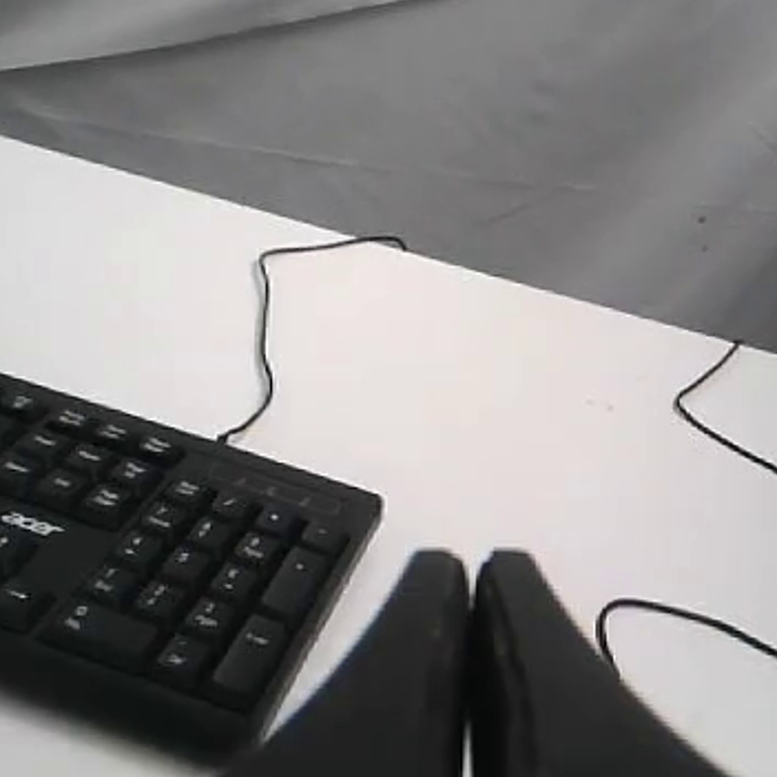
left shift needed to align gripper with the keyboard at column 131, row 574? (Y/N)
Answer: Y
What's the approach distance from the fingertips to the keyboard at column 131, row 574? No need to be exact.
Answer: around 24 cm
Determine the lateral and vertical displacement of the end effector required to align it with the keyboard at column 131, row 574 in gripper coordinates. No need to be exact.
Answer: left by 11 cm and down by 13 cm
